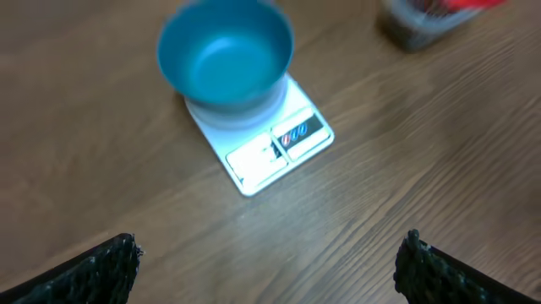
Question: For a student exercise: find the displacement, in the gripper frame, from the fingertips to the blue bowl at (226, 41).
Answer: left 6.8 cm, up 4.1 cm, forward 36.6 cm

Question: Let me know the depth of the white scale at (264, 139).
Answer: 37.8 cm

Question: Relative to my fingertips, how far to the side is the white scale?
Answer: left 1.0 cm

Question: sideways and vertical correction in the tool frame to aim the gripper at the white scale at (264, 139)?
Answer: left 1.0 cm, down 7.8 cm

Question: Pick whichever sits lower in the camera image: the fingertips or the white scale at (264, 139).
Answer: the fingertips

